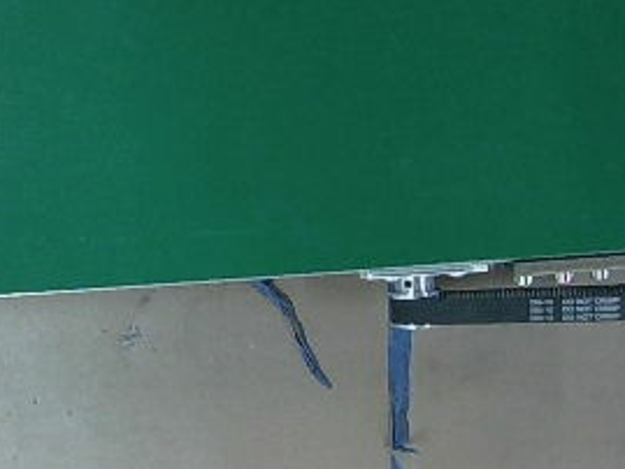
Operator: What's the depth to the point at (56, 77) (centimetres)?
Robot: 39.2 centimetres
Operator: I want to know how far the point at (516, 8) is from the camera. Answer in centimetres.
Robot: 39.7 centimetres
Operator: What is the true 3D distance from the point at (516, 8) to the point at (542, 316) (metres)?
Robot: 0.115 metres
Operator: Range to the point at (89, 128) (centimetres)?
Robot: 39.3 centimetres
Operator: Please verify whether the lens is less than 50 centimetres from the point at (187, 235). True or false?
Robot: True
